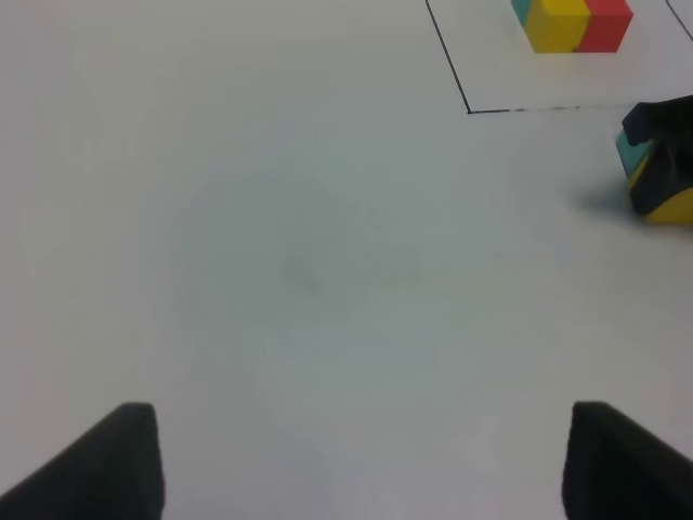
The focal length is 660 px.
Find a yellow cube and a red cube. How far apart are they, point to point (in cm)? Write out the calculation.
Yellow cube: at (557, 22), depth ≈ 55.2 cm
Red cube: at (612, 15), depth ≈ 55.0 cm
Gap across the image ≈ 4.5 cm
Depth gap = 55.2 - 55.0 = 0.2 cm
Total distance = sqrt(gap across the image^2 + depth gap^2) = sqrt(4.5^2 + 0.2^2) = 4.5 cm
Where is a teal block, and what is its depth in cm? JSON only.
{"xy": [631, 154], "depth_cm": 48.2}
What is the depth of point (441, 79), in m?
0.544
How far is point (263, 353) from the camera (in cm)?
38.3
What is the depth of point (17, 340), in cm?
37.8
